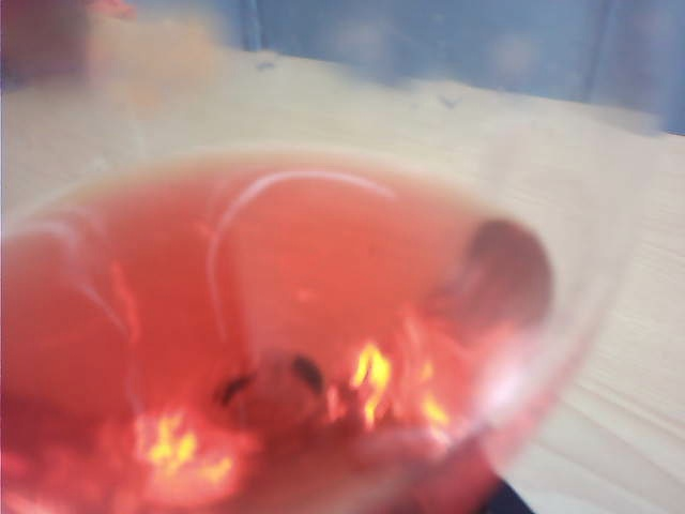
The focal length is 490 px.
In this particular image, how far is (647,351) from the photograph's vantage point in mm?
220

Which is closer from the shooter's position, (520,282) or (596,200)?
(520,282)

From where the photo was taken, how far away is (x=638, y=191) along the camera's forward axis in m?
0.35

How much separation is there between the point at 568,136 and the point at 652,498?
0.36m

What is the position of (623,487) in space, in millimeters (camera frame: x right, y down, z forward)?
(94, 80, 167)

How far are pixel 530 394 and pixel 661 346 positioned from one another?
0.07 metres

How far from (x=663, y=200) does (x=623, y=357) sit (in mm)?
174

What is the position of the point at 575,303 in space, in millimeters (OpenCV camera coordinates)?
(117, 25, 251)

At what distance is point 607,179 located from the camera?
371 mm

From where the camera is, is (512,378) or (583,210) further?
(583,210)

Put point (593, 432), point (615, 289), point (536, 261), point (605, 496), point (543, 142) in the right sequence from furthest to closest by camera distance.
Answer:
1. point (543, 142)
2. point (536, 261)
3. point (615, 289)
4. point (593, 432)
5. point (605, 496)

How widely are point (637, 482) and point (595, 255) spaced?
149 mm

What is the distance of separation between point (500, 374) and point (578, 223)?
5.97 inches

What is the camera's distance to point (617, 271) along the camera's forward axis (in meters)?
0.27

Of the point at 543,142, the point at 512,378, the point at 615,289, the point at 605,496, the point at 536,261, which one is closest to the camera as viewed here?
the point at 605,496

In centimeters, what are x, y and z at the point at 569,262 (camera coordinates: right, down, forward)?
(12.8, 0.4, 28.3)

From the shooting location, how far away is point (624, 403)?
7.76 inches

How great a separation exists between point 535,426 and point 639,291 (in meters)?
0.11

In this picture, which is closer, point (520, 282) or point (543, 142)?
point (520, 282)

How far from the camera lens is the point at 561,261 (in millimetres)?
284

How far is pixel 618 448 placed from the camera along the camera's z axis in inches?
7.10

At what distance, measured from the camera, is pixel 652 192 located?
349 millimetres

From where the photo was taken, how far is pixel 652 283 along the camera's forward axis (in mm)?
262
